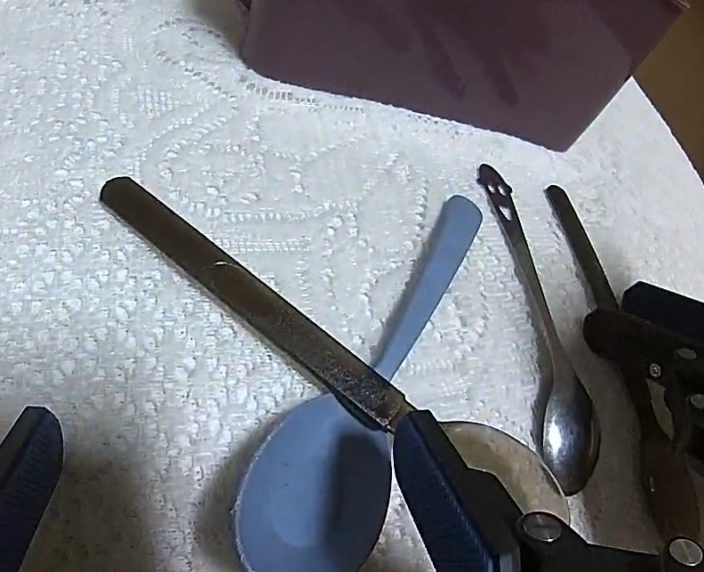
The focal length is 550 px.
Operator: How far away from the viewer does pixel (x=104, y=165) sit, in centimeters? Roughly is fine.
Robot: 15 centimetres.
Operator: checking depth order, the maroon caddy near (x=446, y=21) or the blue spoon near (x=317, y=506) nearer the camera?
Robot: The blue spoon.
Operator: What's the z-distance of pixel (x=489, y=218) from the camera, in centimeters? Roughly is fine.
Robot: 21 centimetres.
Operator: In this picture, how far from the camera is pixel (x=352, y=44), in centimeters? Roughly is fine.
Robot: 19 centimetres.
